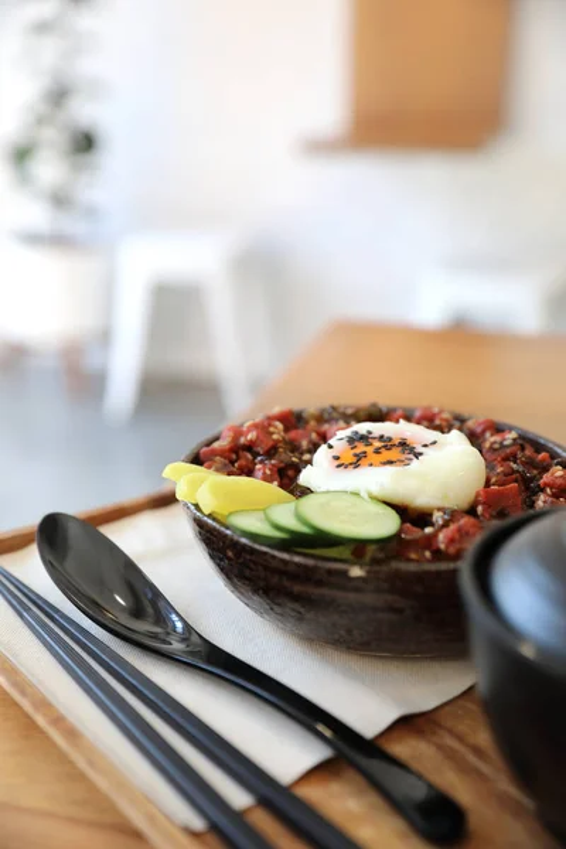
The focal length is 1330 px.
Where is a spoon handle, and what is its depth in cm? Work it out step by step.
Location: (350, 749)
Opposite edges: (208, 647), (463, 831)
Size in the image = √((463 − 208)² + (831 − 647)²) = 314 px
Real size ≈ 9.6 cm
Depth = focal length × real size ÷ size in the image = 1330 × 9.6 ÷ 314 = 40.7 cm
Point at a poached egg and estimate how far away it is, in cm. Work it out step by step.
Location: (399, 466)
Opposite edges: (303, 469), (484, 471)
Size in the image = √((484 − 303)² + (471 − 469)²) = 181 px
Real size ≈ 6.7 cm
Depth = focal length × real size ÷ size in the image = 1330 × 6.7 ÷ 181 = 49.2 cm
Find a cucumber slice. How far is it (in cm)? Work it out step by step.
Location: (347, 515)
Opposite edges: (296, 507), (399, 525)
Size in the image = √((399 − 296)² + (525 − 507)²) = 105 px
Real size ≈ 3.5 cm
Depth = focal length × real size ÷ size in the image = 1330 × 3.5 ÷ 105 = 44.3 cm
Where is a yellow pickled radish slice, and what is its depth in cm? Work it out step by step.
Location: (238, 494)
Opposite edges: (197, 494), (292, 495)
Size in the image = √((292 − 197)² + (495 − 494)²) = 95 px
Real size ≈ 3.4 cm
Depth = focal length × real size ÷ size in the image = 1330 × 3.4 ÷ 95 = 47.6 cm
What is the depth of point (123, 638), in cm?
47.1
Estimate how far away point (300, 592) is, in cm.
44.1
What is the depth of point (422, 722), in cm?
44.0
